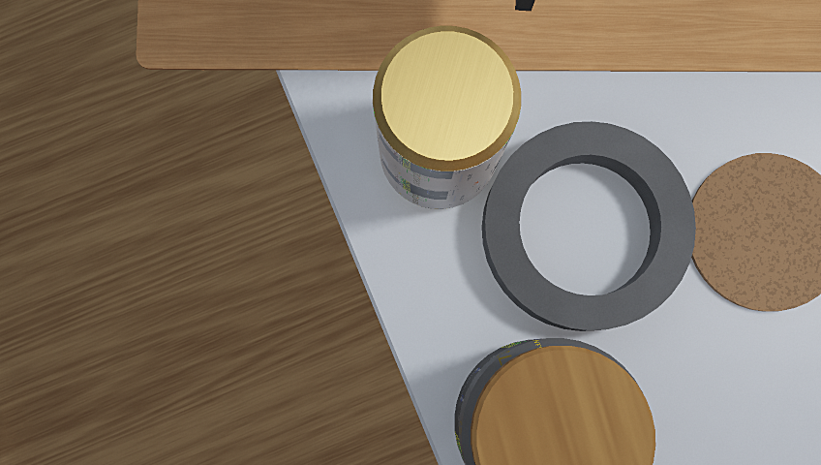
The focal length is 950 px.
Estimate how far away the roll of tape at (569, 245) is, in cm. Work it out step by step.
Physical size ≈ 11.4 cm
Opposite edges: (514, 302), (662, 153)
Size in pixels = √((662 - 514)² + (302 - 153)²) = 210 px
Distance from the camera = focal length · physical size / size in pixels = 950 · 11.4 / 210 = 51.6 cm
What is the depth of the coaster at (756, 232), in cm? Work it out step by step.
Physical size ≈ 8.7 cm
Opposite edges: (756, 153), (756, 309)
Size in pixels = 309 - 153 = 156 px
Distance from the camera = focal length · physical size / size in pixels = 950 · 8.7 / 156 = 53.0 cm
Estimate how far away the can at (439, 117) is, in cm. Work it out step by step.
Physical size ≈ 6.3 cm
Opposite edges: (375, 117), (518, 117)
Size in pixels = 518 - 375 = 143 px
Distance from the camera = focal length · physical size / size in pixels = 950 · 6.3 / 143 = 41.9 cm
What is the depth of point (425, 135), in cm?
41.3
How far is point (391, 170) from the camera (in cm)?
47.7
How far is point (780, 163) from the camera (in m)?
0.533
